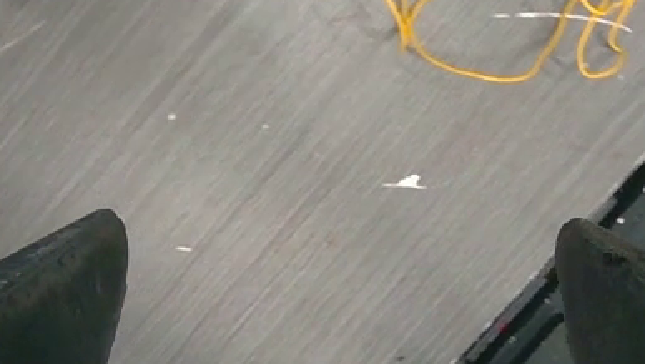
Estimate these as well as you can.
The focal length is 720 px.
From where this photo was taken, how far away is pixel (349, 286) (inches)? 15.6 in.
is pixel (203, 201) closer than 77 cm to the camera Yes.
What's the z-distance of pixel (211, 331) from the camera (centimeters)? 39.1 cm.
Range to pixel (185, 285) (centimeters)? 38.0 cm.
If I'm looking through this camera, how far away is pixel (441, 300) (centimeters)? 41.0 cm.
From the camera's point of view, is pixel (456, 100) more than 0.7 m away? No.
